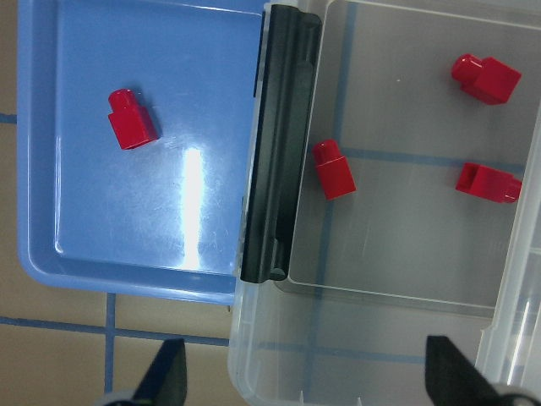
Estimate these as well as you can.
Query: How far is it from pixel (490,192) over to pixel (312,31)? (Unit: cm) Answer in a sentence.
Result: In the real scene, pixel (490,192) and pixel (312,31) are separated by 26.1 centimetres, point to point.
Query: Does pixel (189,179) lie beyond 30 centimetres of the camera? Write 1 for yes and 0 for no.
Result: 1
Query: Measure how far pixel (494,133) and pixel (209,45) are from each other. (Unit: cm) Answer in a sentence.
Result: Measured in 3D, the distance from pixel (494,133) to pixel (209,45) is 31.3 centimetres.
